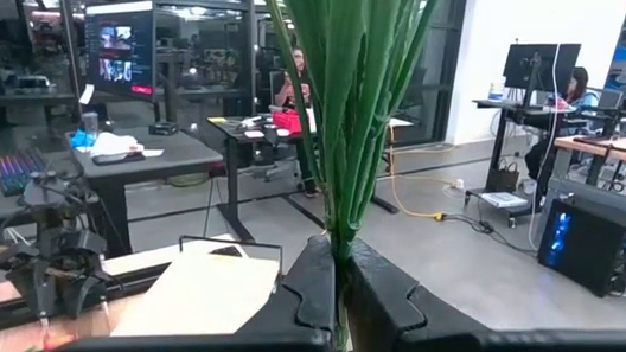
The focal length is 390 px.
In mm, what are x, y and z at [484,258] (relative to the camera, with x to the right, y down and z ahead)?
(1242, 603, 2781)

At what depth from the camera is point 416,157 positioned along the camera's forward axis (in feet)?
17.01

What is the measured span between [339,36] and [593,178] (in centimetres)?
338.2

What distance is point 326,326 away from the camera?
0.06 metres

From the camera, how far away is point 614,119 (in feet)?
9.03

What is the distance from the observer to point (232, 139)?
269.3 cm

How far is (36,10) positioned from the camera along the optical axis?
10.550 ft

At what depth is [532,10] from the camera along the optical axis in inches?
202.74

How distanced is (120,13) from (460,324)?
5.135ft

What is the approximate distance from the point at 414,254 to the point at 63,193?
2.50 m

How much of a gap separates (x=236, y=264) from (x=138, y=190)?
336.8cm

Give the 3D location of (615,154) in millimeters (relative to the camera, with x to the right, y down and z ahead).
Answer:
(1953, -137, 2485)

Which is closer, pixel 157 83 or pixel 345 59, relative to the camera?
pixel 345 59

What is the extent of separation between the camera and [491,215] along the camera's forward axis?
3481 millimetres

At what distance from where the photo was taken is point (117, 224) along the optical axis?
1.29 metres

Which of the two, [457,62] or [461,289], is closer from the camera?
[461,289]
